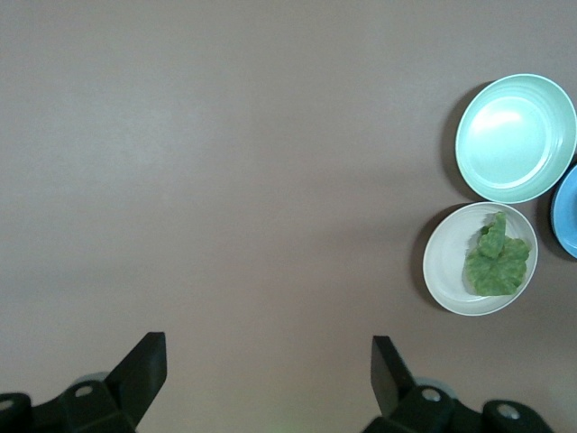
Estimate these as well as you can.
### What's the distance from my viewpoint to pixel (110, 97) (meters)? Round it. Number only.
0.52

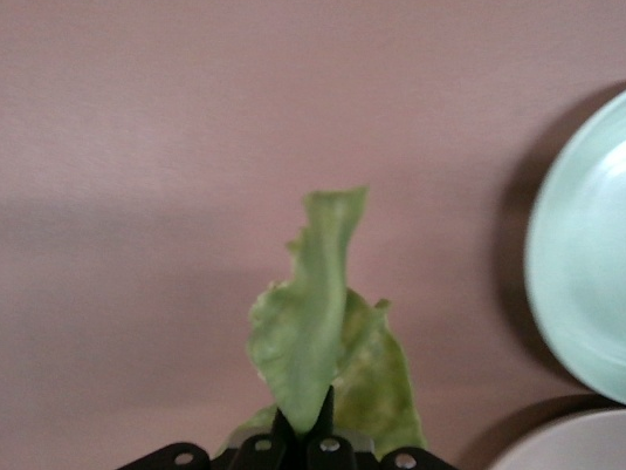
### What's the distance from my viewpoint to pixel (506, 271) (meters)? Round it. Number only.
0.27

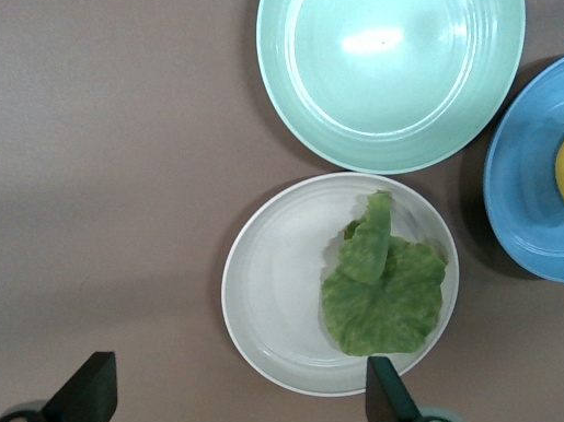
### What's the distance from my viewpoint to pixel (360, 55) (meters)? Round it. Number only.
0.33

